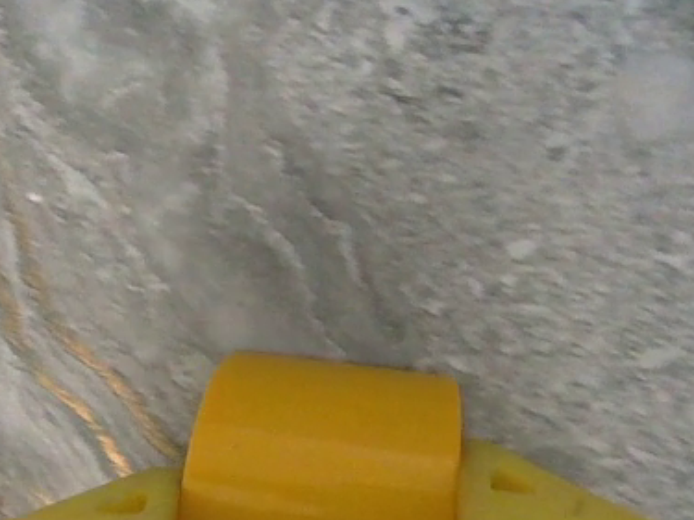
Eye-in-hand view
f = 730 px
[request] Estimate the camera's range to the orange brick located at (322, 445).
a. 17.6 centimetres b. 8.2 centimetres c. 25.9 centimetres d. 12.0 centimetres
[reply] b
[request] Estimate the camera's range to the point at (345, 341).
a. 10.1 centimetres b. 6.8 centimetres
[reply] a
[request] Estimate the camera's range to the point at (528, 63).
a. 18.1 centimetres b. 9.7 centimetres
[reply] b
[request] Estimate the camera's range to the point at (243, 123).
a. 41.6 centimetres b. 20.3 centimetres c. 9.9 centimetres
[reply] c
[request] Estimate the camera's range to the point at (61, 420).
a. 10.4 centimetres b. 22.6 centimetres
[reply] a
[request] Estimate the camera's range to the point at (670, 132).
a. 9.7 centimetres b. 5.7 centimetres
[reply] a
